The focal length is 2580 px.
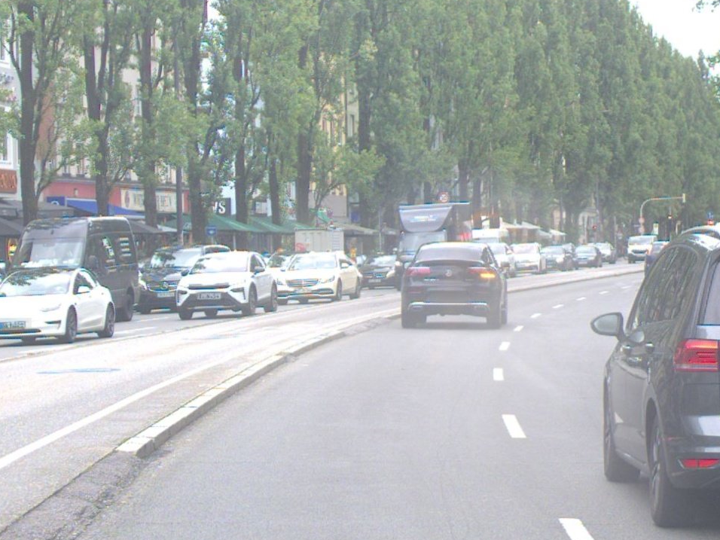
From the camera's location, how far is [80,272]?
165ft

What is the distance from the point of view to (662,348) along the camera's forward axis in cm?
1322

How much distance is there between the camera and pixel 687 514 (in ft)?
44.2

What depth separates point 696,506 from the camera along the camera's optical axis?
13.4 meters

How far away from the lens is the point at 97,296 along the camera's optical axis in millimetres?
48756

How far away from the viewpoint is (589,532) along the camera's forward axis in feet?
45.6

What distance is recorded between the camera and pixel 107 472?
16.3m

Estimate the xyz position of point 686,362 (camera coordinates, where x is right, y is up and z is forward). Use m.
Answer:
(1.67, -0.47, 13.25)

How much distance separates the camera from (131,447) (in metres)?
18.2

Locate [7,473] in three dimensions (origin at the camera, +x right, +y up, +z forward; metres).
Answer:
(-2.22, -1.27, 16.20)

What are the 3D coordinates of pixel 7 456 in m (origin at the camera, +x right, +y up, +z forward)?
(-2.39, -1.26, 17.49)

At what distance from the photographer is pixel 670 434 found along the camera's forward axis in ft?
45.8
